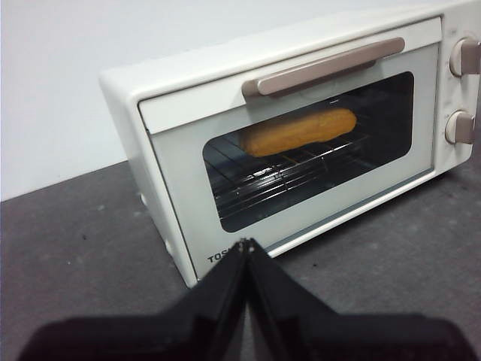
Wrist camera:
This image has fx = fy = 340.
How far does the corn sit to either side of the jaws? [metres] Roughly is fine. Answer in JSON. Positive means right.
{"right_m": 0.06}
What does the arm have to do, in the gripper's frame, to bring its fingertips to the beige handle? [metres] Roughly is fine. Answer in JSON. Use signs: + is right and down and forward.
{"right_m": 0.05, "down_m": -0.06, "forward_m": 0.15}
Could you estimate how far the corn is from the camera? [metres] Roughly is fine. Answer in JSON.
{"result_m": 0.36}
